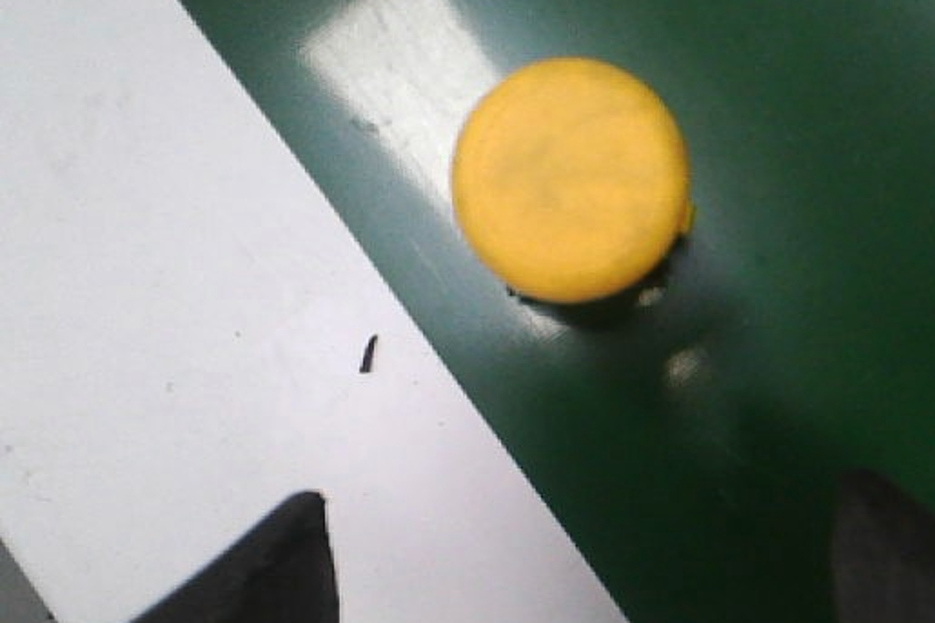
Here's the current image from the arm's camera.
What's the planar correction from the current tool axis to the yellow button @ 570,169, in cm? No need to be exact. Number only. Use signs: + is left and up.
(0, 4)

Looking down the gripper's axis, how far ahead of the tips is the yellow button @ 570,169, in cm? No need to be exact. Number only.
3

